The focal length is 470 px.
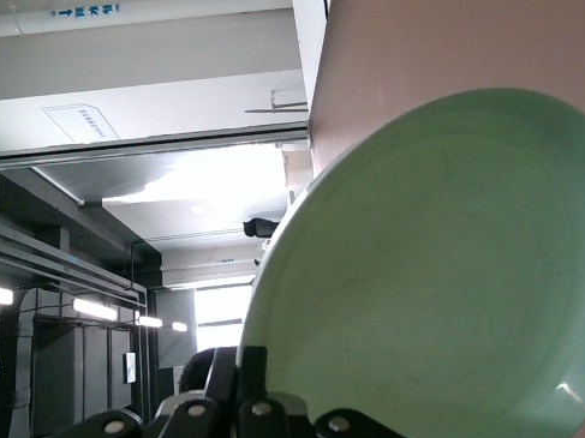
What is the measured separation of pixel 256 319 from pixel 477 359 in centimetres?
10.5

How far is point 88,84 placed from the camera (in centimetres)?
249.6

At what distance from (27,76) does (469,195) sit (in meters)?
2.895

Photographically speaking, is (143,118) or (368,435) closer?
(368,435)

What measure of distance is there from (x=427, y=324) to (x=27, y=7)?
3.165m

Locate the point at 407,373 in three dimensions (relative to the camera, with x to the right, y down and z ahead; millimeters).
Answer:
(47, 63, 195)

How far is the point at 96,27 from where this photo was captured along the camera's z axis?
255.6 cm

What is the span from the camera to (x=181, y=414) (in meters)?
0.117

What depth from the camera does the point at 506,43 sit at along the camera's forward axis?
11.23 inches

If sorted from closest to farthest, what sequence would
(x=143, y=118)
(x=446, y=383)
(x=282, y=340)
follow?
(x=282, y=340) → (x=446, y=383) → (x=143, y=118)

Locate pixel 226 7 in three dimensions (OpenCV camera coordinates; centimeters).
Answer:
(-37.7, -120.2, 257.1)

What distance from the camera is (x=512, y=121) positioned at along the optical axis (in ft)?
0.540

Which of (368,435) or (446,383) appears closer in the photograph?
(368,435)

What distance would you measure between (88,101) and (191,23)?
748 mm

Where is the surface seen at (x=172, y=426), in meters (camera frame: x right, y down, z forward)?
(-0.029, 0.050, 0.112)

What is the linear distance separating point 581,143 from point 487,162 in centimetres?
3.4

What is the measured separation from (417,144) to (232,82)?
8.439 ft

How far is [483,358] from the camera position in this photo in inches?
7.98

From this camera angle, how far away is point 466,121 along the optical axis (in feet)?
0.527

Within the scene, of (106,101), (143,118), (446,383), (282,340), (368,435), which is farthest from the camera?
(143,118)

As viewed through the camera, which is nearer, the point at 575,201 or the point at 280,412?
the point at 280,412

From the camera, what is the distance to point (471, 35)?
327mm

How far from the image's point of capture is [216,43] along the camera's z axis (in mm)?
2588
